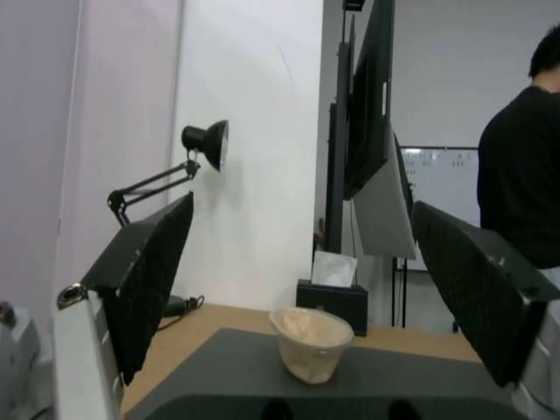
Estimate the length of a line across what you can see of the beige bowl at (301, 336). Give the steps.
Real span ≈ 14.3 cm
Edges: (270, 318), (338, 359)
Span in the image = √((338 - 270)² + (359 - 318)²) = 79 px
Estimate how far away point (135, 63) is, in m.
1.05
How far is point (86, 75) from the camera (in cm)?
106.4
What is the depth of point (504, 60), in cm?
280.3
